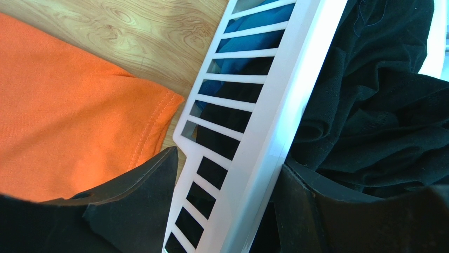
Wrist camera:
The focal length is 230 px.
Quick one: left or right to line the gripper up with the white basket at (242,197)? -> Right
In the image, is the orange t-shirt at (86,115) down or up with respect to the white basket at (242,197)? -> Up
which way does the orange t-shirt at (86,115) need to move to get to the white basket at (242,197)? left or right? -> Right
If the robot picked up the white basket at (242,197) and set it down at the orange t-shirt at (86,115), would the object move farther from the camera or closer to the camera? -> Farther
